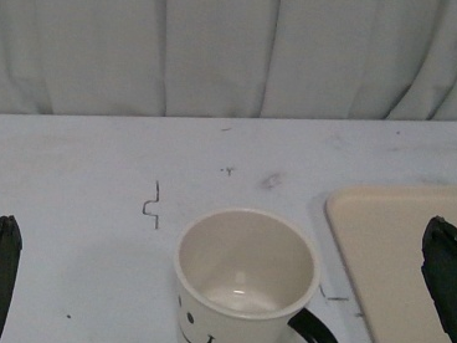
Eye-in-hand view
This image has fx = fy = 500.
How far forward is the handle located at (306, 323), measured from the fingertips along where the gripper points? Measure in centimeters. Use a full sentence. The remaining forward travel before the fingers are even with the handle located at (306, 323) is 11.2cm.
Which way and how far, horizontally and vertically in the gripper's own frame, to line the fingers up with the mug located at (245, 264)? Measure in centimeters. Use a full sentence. The sideways and vertical offset from the gripper's axis to the mug located at (245, 264) is 5.2cm to the right and 22.1cm down.
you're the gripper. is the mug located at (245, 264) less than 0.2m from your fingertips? No.
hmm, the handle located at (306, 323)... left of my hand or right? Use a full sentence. The lateral correction needed for the handle located at (306, 323) is to the right.
